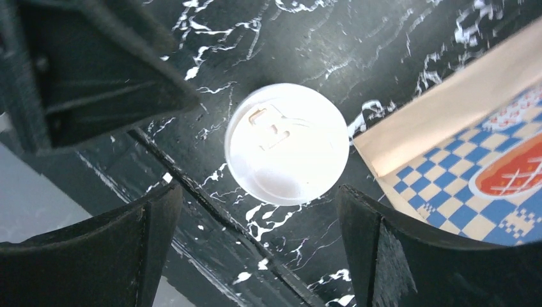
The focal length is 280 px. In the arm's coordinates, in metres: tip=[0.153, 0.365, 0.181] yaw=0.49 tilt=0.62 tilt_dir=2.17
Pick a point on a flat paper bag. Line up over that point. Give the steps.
Flat paper bag: at (473, 147)
Spot straight below the gripper: (264, 164)
Error right in the image: about 0.134 m
Error up in the image: about 0.016 m
Image right, in the arm's axes = (cos(yaw), sin(yaw)) = (cos(0.49), sin(0.49)) = (0.882, 0.471)
Image up, in the arm's axes = (-sin(yaw), cos(yaw)) = (-0.471, 0.882)
Move = error right * image right + error up * image up = 0.134 * (0.882, 0.471) + 0.016 * (-0.471, 0.882) = (0.111, 0.077) m
Goal = tip + move = (0.153, 0.365) + (0.111, 0.077) = (0.264, 0.442) m
Distance to move = sqrt(0.111^2 + 0.077^2) = 0.135 m
Already lined up (within 0.02 m)? 0.135 >= 0.02, so no
